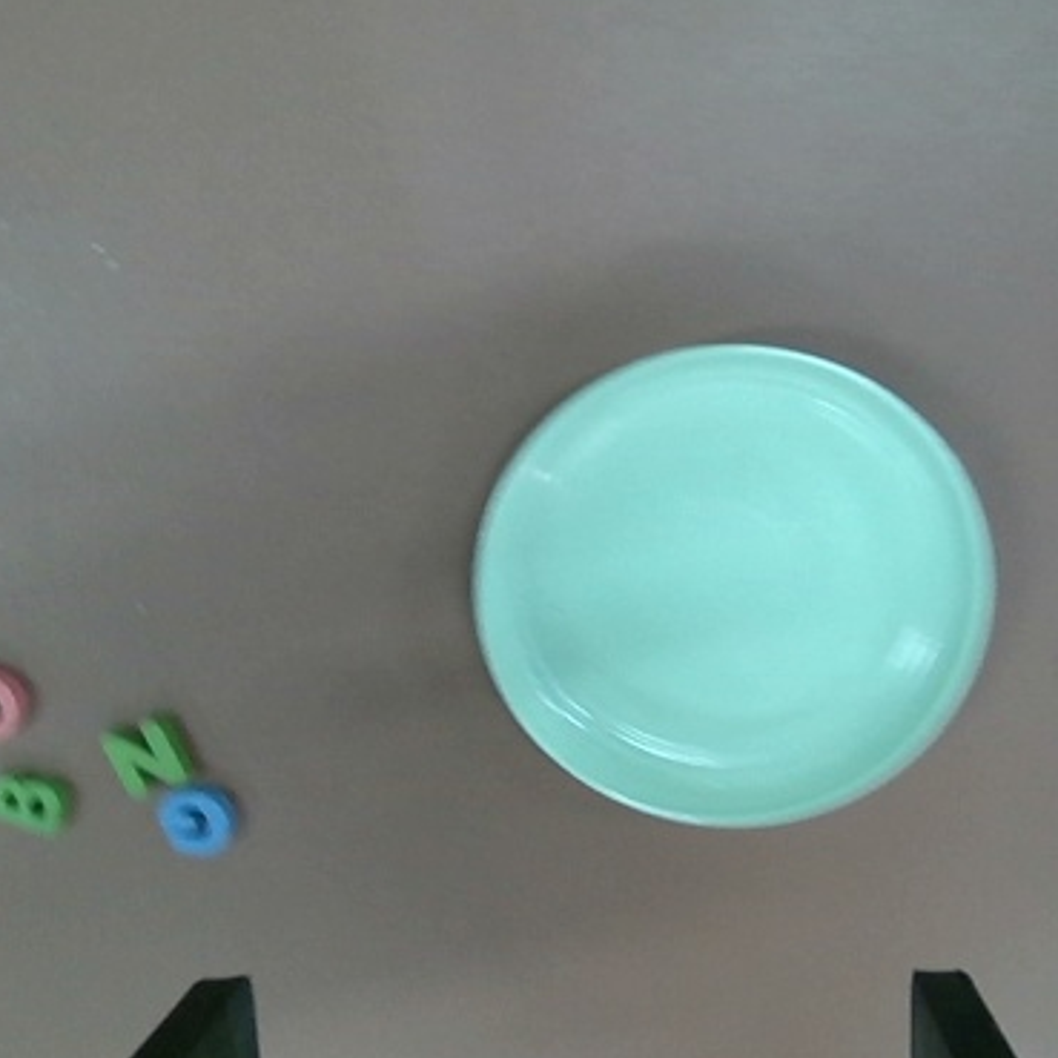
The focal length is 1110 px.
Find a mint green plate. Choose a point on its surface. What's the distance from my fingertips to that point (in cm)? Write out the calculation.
Where the fingertips would meet: at (584, 993), depth ≈ 16.4 cm
Mint green plate: at (738, 563), depth ≈ 44.9 cm
Forward = object depth - fingertip depth = 44.9 - 16.4 = 28.5 cm
Right of the fingertips ≈ 4.4 cm
Down from the fingertips ≈ -7.0 cm
Distance = sqrt(forward^2 + right^2 + down^2) = sqrt(28.5^2 + 4.4^2 + (-7.0)^2) = 29.7 cm
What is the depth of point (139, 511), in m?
0.45
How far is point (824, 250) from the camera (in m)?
0.41
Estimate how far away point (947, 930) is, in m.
0.51
